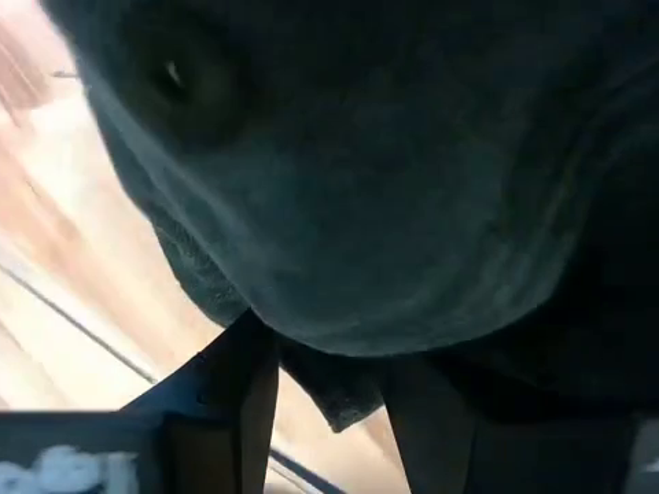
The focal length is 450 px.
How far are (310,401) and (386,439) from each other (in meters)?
0.034

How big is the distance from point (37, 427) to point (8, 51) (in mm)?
198

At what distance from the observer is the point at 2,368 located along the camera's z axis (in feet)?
0.776

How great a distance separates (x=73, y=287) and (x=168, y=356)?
0.186ft

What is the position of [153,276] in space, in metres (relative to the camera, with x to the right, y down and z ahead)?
(-0.077, 0.013, 0.189)

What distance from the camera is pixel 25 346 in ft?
0.739

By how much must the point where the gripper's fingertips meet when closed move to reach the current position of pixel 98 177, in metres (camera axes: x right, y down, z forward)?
(-0.098, -0.048, 0.069)

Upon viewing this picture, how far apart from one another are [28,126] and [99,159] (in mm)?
38

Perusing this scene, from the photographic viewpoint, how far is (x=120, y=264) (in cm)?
19.1

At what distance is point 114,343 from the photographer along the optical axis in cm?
20.7

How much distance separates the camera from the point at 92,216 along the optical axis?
186 millimetres

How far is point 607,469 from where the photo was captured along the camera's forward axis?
0.041 m

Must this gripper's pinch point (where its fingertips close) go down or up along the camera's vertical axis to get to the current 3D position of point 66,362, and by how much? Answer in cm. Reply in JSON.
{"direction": "down", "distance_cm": 4.2}

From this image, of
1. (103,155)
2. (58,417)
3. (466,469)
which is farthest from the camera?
(103,155)

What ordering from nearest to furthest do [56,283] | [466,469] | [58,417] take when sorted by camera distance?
[58,417] < [466,469] < [56,283]

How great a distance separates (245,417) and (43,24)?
0.179 m

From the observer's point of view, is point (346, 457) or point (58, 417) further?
point (346, 457)

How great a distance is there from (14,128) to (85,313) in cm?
8.9

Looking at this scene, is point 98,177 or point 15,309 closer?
point 98,177

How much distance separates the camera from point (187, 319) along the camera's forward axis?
191 mm

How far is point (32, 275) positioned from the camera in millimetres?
207

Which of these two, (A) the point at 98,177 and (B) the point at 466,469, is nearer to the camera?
(B) the point at 466,469

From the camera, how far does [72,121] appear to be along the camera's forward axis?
0.174 meters

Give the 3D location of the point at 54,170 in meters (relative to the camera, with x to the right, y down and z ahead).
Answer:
(-0.119, -0.033, 0.184)

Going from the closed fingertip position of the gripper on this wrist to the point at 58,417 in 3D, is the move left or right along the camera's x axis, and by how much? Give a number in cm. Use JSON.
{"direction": "left", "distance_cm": 2.3}

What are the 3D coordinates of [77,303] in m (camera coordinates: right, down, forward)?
(-0.121, 0.027, 0.205)

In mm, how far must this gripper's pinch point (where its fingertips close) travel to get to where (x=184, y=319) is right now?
105
